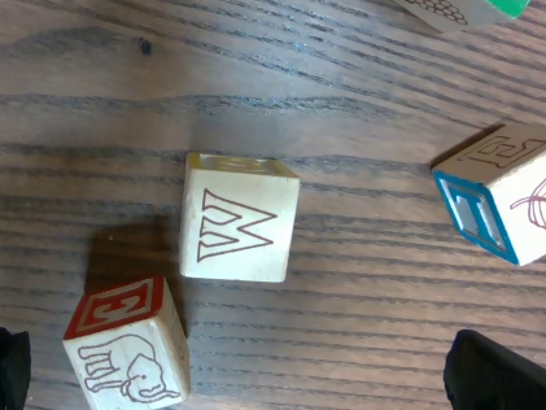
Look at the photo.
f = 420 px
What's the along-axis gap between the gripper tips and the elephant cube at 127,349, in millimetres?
19 millimetres.
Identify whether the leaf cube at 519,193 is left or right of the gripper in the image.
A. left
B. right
B
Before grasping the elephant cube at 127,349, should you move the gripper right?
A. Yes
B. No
B
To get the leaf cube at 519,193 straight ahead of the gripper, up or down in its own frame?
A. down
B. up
B
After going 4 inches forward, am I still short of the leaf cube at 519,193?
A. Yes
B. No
B
